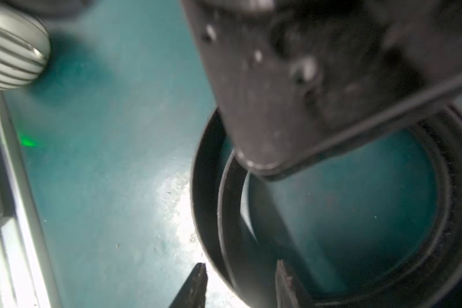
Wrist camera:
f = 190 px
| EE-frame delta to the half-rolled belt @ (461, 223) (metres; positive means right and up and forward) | 0.13, 0.01, 0.02 |
